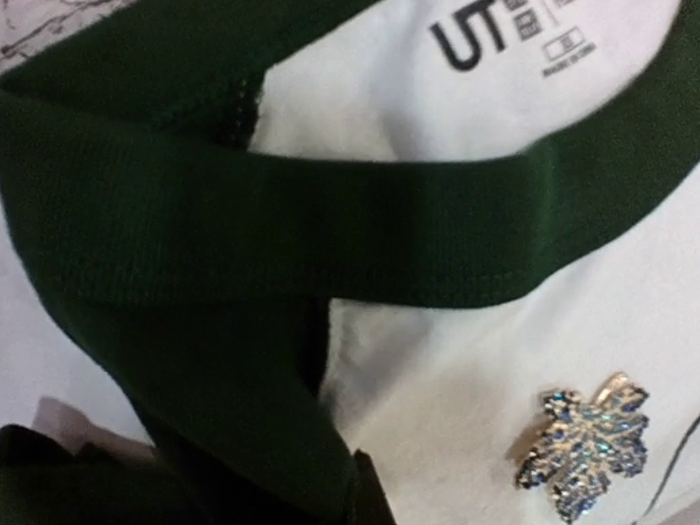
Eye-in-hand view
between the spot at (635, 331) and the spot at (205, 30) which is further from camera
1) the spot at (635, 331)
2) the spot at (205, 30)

1

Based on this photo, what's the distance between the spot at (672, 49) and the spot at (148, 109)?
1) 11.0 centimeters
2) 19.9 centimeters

1

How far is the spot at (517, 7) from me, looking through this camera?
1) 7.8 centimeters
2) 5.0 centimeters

1

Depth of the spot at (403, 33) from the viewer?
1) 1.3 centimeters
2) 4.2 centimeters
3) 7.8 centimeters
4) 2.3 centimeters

3

